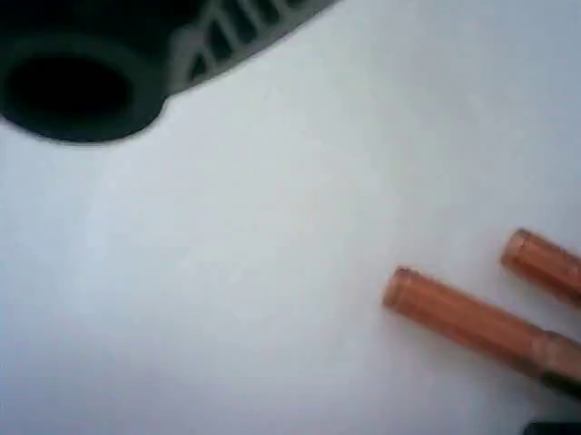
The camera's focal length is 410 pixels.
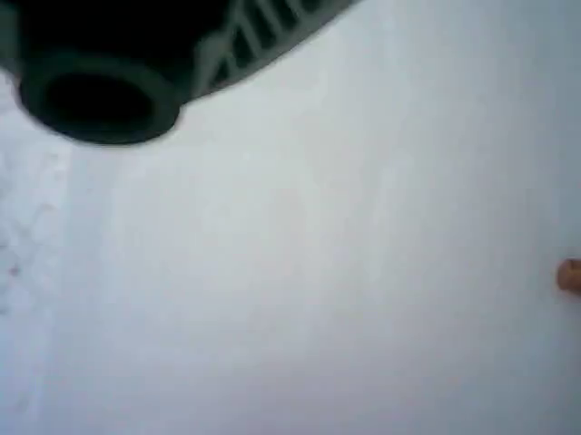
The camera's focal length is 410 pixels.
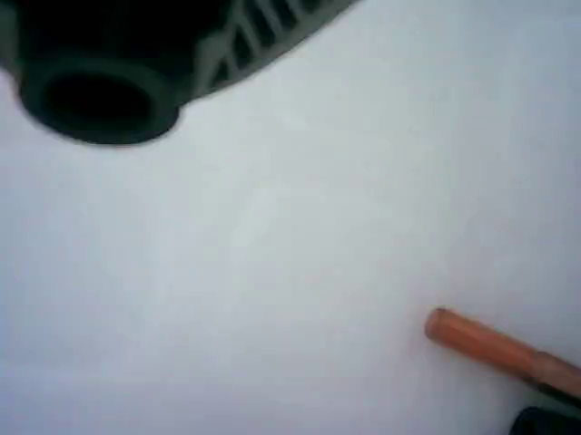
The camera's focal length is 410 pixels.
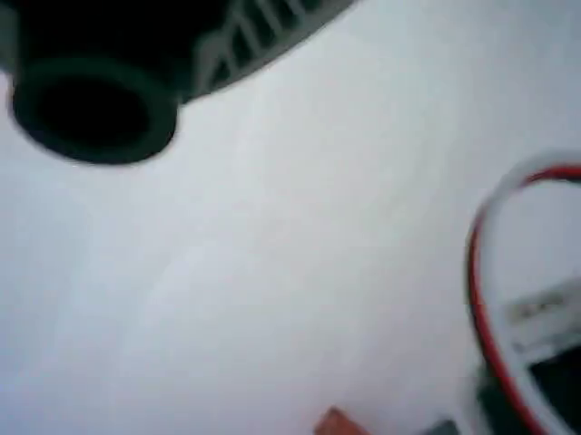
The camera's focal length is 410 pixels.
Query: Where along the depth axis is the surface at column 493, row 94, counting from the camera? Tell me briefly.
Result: Estimated at 254 mm.
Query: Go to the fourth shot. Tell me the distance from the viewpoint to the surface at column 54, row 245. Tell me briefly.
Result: 246 mm from the camera.
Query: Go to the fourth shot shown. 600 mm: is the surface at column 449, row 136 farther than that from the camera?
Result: No.
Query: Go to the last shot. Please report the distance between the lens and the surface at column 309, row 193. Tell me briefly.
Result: Roughly 253 mm from the viewpoint.
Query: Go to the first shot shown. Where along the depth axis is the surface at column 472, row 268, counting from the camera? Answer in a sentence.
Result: It's about 190 mm away.
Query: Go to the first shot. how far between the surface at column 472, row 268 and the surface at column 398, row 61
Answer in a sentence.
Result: They're about 99 mm apart.
